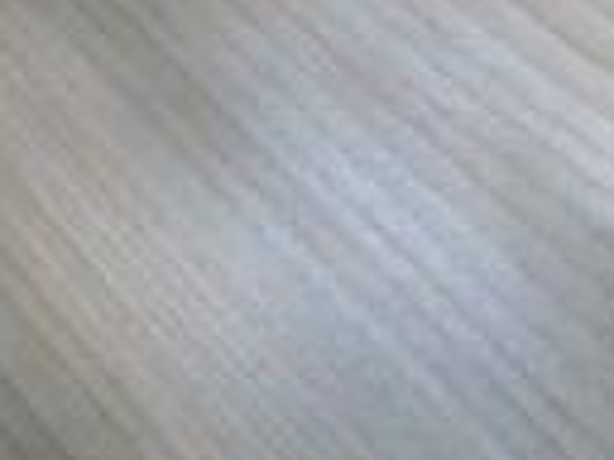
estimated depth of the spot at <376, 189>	152 millimetres
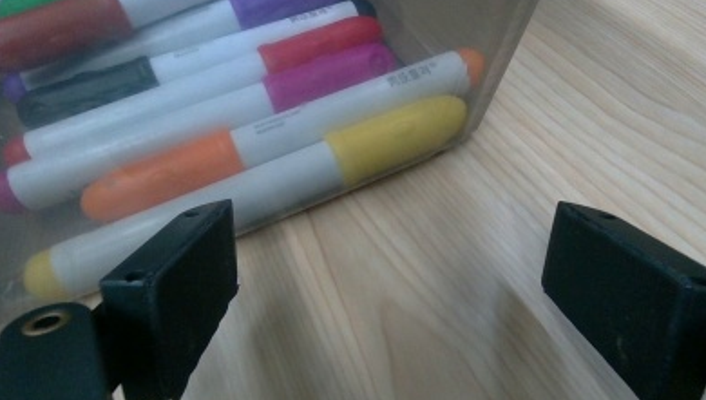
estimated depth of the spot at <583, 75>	157 millimetres
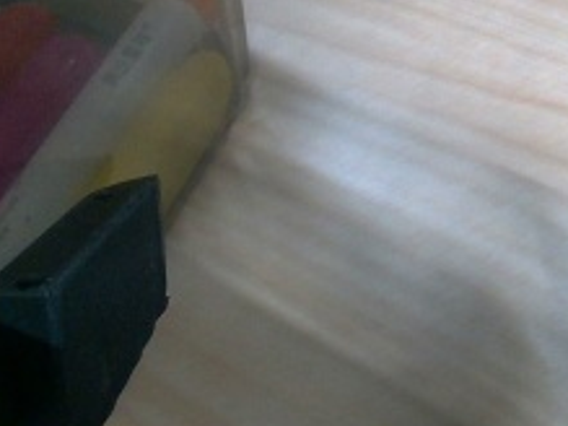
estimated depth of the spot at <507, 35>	143 millimetres
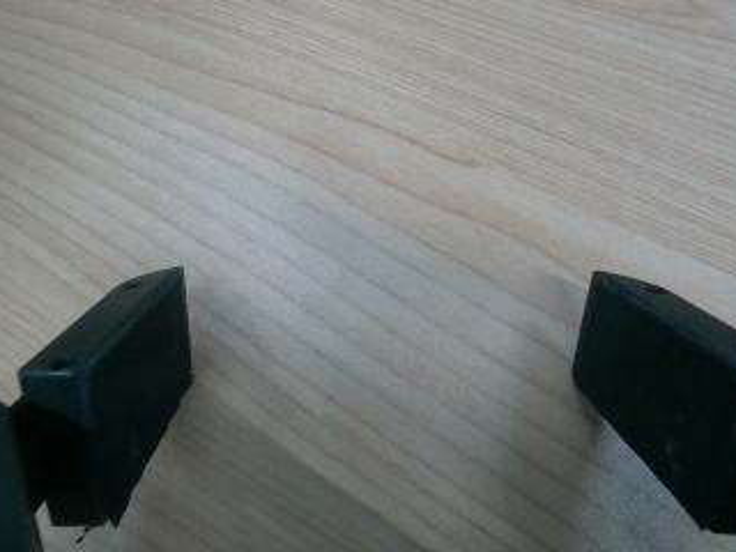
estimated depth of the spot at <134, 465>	69 millimetres
